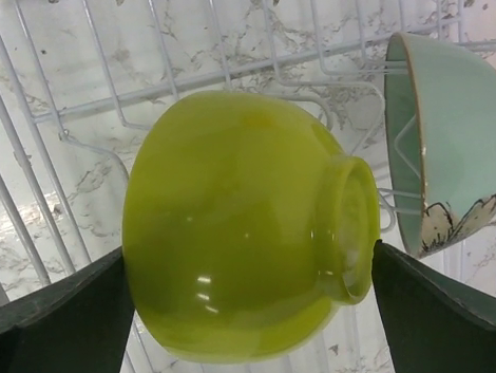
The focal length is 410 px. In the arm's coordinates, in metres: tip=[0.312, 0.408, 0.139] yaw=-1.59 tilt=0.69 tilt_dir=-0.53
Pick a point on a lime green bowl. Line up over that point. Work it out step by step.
Lime green bowl: at (243, 227)
Going straight down, the gripper lands at: (255, 253)
Error right in the image ≈ -0.012 m
Error up in the image ≈ 0.020 m
Image right, in the arm's axes = (cos(yaw), sin(yaw)) = (cos(-1.59), sin(-1.59)) = (-0.019, -1.000)
Image up, in the arm's axes = (-sin(yaw), cos(yaw)) = (1.000, -0.019)
Move = error right × image right + error up × image up = -0.012 × (-0.019, -1.000) + 0.020 × (1.000, -0.019) = (0.020, 0.012) m
Goal = tip + move = (0.312, 0.408) + (0.020, 0.012) = (0.332, 0.420) m
Distance to move = √(0.020² + 0.012²) = 0.023 m
Already lined up (within 0.02 m)? 0.023 ≥ 0.02, so no
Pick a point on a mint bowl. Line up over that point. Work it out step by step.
Mint bowl: at (463, 152)
Going straight down, the gripper lands at: (255, 253)
Error right in the image ≈ 0.095 m
Error up in the image ≈ 0.030 m
Image right, in the arm's axes = (cos(yaw), sin(yaw)) = (cos(-1.59), sin(-1.59)) = (-0.019, -1.000)
Image up, in the arm's axes = (-sin(yaw), cos(yaw)) = (1.000, -0.019)
Move = error right × image right + error up × image up = 0.095 × (-0.019, -1.000) + 0.030 × (1.000, -0.019) = (0.028, -0.096) m
Goal = tip + move = (0.312, 0.408) + (0.028, -0.096) = (0.340, 0.312) m
Distance to move = √(0.028² + (-0.096)²) = 0.100 m
Already lined up (within 0.02 m)? 0.100 ≥ 0.02, so no
